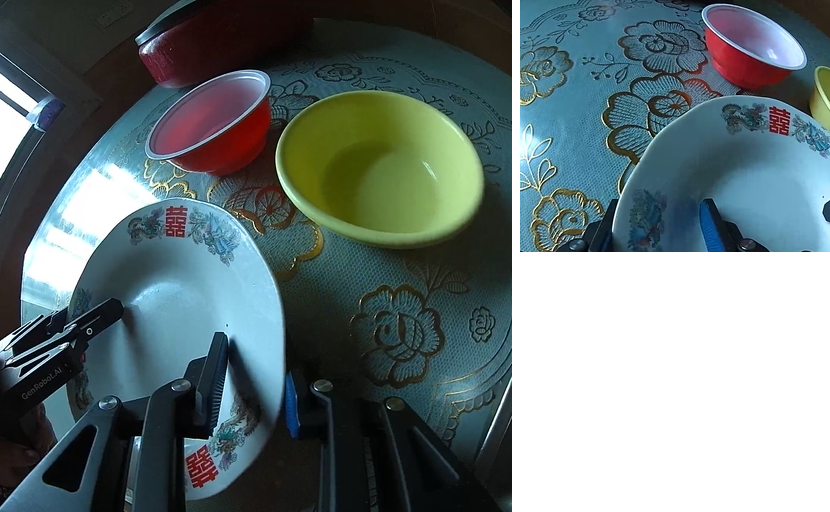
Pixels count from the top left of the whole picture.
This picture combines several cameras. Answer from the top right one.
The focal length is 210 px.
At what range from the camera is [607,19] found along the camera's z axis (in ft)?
0.838

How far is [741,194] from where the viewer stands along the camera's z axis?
13.7cm

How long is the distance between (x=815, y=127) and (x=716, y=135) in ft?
0.305

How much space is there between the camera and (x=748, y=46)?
0.825 feet

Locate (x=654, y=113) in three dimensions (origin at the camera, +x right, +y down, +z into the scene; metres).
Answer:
(-0.017, -0.011, 0.174)

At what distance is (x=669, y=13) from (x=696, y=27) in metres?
0.051

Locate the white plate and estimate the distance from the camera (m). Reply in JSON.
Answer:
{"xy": [759, 170], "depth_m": 0.147}

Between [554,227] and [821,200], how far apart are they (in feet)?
0.678

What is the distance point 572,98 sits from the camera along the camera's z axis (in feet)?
0.552

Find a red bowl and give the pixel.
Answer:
[752, 50]

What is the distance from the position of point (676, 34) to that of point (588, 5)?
163 mm

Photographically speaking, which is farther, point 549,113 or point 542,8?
point 542,8

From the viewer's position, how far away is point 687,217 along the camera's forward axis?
11.9cm

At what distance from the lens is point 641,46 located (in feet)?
0.740

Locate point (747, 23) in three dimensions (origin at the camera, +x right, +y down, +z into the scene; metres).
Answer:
(0.094, -0.133, 0.237)

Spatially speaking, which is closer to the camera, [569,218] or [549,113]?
[569,218]

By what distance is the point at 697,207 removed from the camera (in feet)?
0.410

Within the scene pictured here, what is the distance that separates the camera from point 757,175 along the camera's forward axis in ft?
0.477

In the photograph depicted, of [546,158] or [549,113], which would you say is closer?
[546,158]
